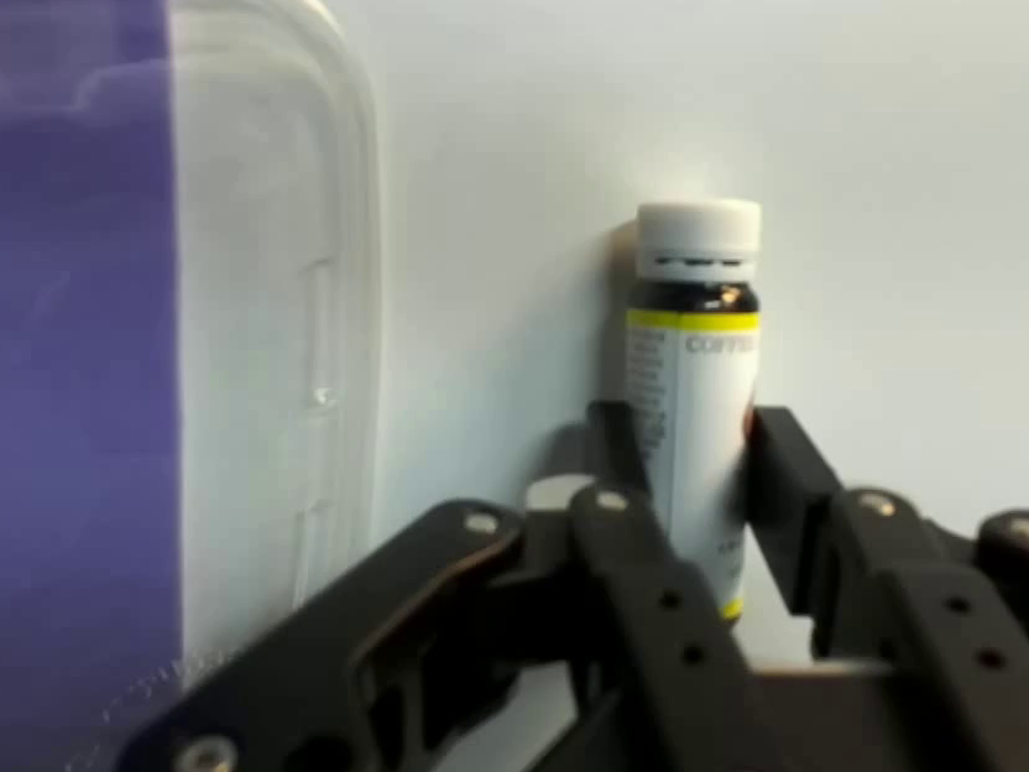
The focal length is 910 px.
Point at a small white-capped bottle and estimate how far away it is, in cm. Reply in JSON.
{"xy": [698, 405], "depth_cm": 15.8}
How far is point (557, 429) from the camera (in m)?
0.187
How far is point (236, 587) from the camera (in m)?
0.184
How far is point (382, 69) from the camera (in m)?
0.166
